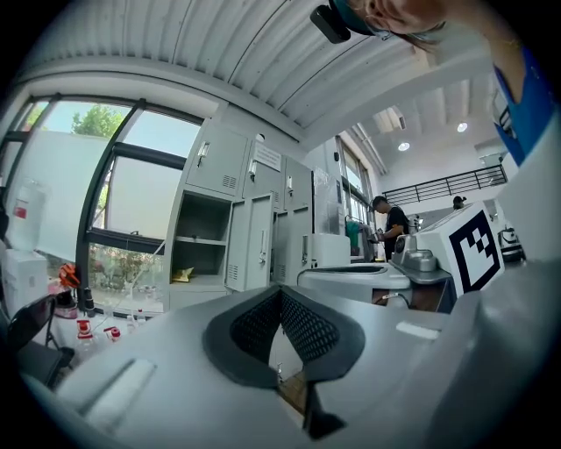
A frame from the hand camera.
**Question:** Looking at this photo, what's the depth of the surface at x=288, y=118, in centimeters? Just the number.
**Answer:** 163.8

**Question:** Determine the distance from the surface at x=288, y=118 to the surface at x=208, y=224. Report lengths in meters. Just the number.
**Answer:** 1.804

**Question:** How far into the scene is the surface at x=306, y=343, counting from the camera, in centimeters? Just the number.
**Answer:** 6.9

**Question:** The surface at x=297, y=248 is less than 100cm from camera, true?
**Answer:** Yep

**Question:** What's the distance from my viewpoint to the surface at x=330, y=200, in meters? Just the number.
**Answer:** 1.325

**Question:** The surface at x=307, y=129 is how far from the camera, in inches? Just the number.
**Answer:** 69.2

